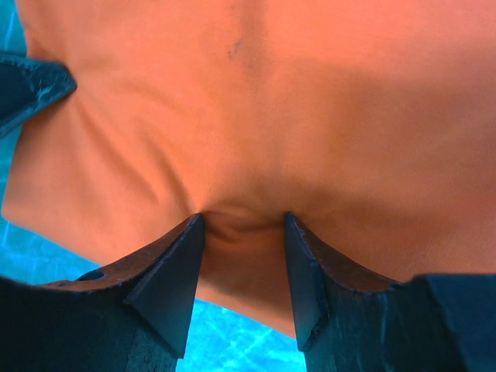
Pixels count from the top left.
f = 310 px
Is the fabric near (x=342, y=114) leftward or rightward of the gripper? Right
